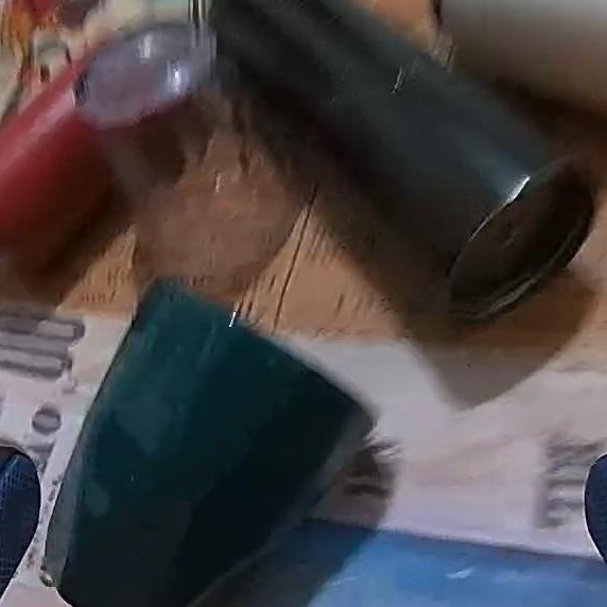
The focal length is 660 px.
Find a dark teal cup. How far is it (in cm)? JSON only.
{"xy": [211, 441], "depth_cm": 14.3}
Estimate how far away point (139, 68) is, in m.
0.214
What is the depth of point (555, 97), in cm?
24.4
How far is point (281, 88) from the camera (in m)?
0.242
